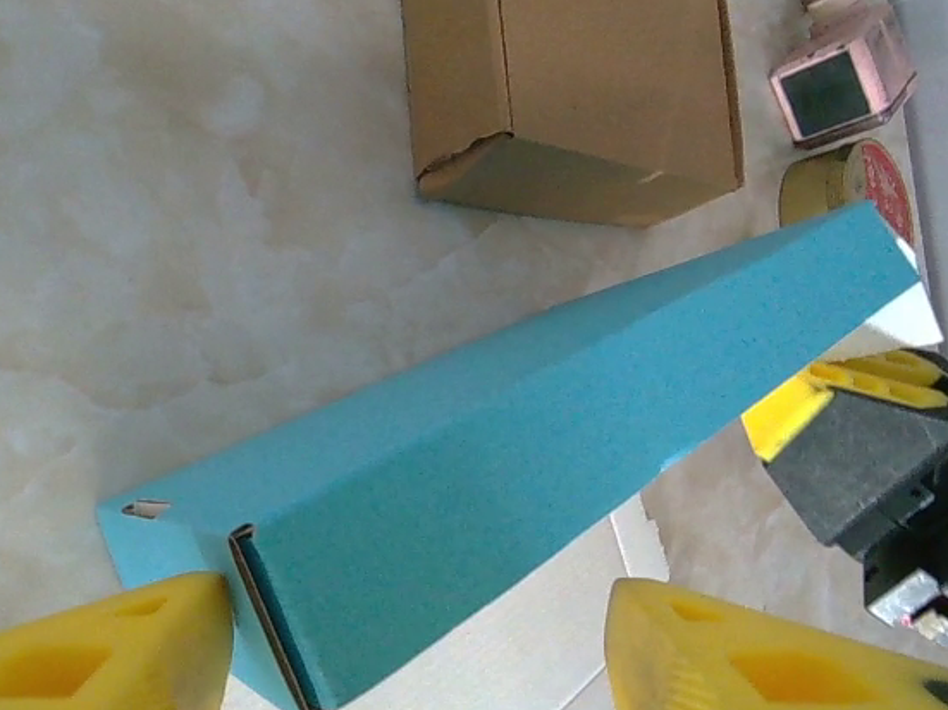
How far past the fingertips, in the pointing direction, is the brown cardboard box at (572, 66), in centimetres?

19.9 cm

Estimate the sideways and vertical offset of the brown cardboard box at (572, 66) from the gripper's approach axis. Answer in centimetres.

Right: 5.5 cm and up: 6.2 cm

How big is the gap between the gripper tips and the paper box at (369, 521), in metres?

0.017 m

